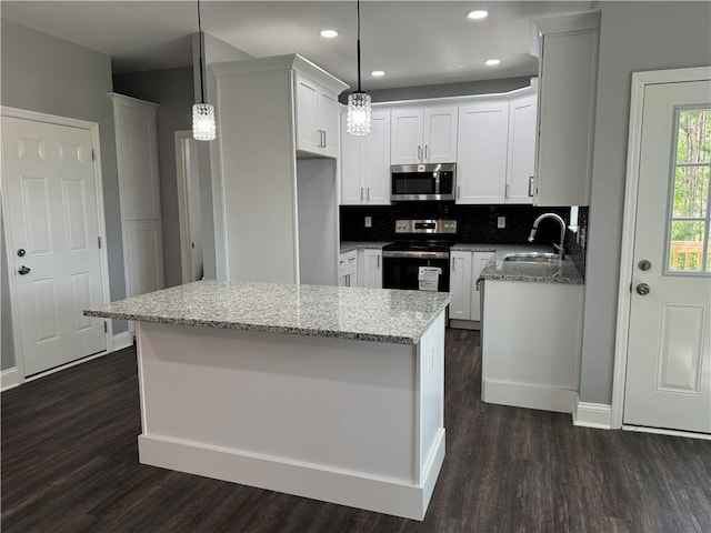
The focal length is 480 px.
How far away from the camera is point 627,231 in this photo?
272cm

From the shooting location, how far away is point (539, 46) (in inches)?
117

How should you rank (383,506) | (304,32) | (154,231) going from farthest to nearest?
(154,231) → (304,32) → (383,506)

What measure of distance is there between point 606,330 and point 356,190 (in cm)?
340

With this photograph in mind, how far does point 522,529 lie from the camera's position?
2012mm

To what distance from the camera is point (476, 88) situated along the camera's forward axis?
530 centimetres

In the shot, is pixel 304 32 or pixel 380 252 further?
pixel 380 252

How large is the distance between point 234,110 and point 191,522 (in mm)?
3006

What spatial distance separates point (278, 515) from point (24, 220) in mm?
3089

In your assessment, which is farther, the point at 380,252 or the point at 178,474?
the point at 380,252

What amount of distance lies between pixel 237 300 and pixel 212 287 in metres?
0.49

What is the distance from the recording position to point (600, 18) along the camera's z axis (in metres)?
2.71

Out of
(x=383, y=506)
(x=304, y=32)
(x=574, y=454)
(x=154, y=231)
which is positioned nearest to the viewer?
(x=383, y=506)

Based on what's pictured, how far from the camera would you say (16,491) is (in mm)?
2324

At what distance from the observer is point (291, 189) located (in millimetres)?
3832

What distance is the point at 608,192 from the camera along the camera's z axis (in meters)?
2.73

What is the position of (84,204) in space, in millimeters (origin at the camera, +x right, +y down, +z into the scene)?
(-2373, -541, 4203)

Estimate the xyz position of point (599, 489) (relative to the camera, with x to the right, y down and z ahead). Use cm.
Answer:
(116, 106, 229)

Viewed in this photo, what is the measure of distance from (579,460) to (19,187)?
167 inches

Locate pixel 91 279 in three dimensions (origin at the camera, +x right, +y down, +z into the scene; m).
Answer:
(-2.37, 0.11, 4.30)

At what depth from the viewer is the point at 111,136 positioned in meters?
4.45

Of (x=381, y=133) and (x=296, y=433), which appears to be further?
(x=381, y=133)

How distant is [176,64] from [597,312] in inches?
169
